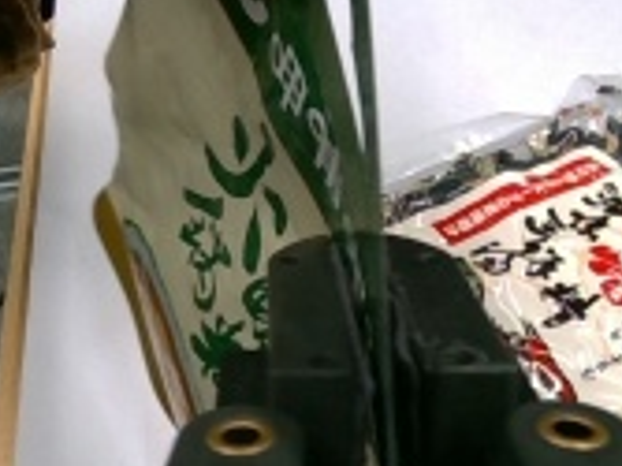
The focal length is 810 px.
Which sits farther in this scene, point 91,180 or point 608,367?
point 91,180

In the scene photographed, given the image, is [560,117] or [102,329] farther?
[560,117]

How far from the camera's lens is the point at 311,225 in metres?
0.12

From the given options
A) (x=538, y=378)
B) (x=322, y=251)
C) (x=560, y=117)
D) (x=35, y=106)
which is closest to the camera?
(x=322, y=251)

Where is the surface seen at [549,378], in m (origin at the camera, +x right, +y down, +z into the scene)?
(0.075, 0.046, 0.256)

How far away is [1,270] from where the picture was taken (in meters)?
1.22

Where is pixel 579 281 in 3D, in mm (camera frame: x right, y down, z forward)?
(92, 17, 282)

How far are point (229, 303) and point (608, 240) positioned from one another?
18.3 centimetres

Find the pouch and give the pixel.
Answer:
(243, 173)

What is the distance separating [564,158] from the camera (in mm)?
327

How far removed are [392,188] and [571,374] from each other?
0.333 ft

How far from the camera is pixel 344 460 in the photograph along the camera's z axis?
0.07 m

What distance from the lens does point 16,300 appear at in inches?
12.29

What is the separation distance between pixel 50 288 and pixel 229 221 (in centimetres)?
18.6

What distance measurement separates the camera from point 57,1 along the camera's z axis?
46.2 cm

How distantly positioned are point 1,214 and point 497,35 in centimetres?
108.0

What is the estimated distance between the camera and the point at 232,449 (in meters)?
0.07

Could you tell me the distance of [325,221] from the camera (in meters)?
0.11
